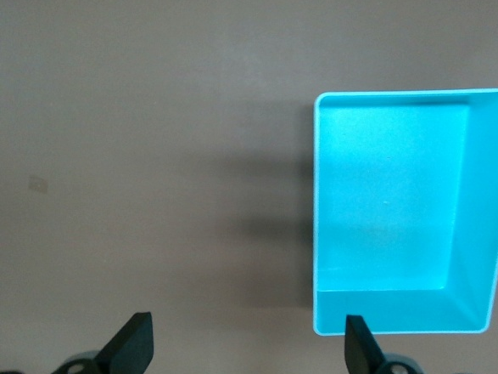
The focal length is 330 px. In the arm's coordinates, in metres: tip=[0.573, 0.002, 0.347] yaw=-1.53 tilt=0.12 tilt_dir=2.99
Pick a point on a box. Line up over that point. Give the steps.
Box: at (478, 211)
Where the gripper would land: (269, 188)
Offset right in the image ≈ 0.297 m
Offset up in the image ≈ -0.025 m
Image right, in the arm's axes = (cos(yaw), sin(yaw)) = (cos(-1.53), sin(-1.53)) = (0.041, -0.999)
Image up, in the arm's axes = (-sin(yaw), cos(yaw)) = (0.999, 0.041)
Move = offset right · image right + offset up · image up = 0.297 · (0.041, -0.999) + (-0.025) · (0.999, 0.041) = (-0.013, -0.298) m
Target = tip + move = (0.573, 0.002) + (-0.013, -0.298) = (0.560, -0.296) m
Distance to move = √((-0.013)² + (-0.298)²) = 0.298 m
Lined up to begin with (within 0.02 m)? 0.298 ≥ 0.02, so no
